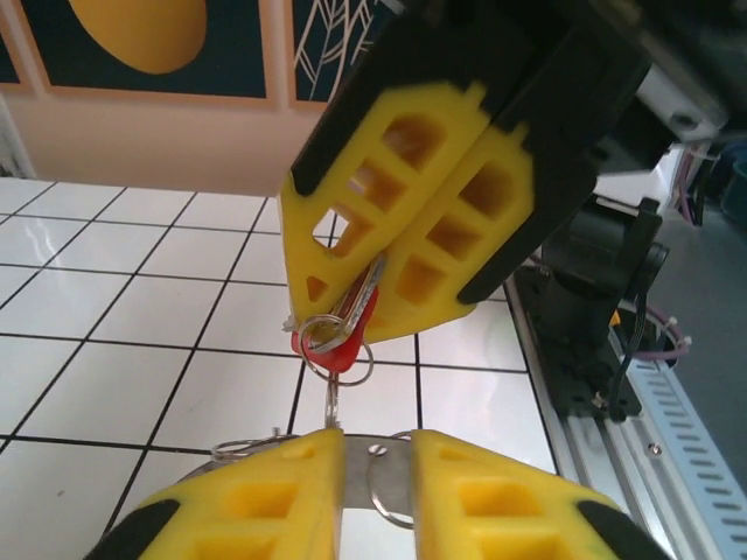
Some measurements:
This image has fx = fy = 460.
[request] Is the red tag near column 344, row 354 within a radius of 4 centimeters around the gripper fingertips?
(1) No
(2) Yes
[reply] (2)
